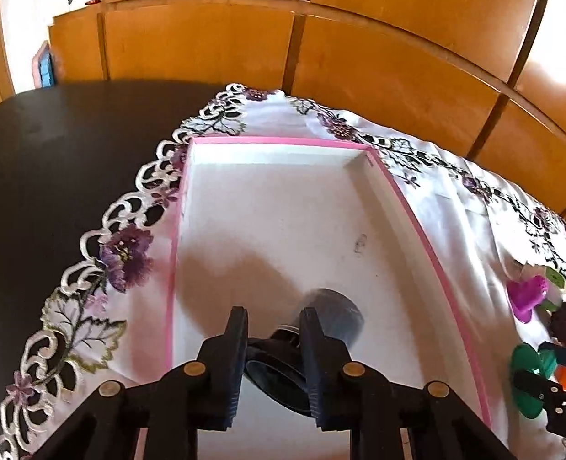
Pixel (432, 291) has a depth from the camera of 194 millimeters.
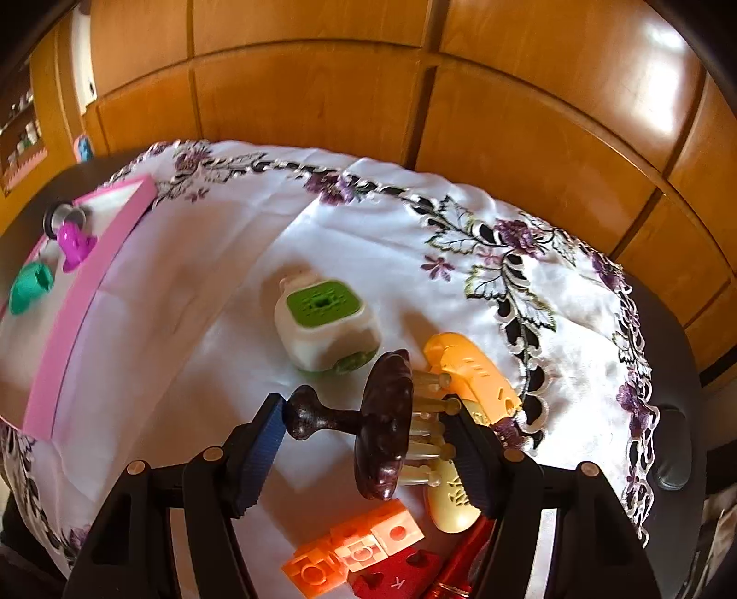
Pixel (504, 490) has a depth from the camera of 63 millimeters.
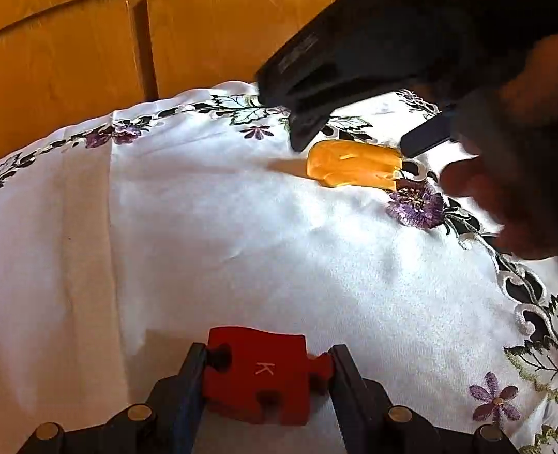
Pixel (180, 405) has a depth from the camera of 74 millimeters.
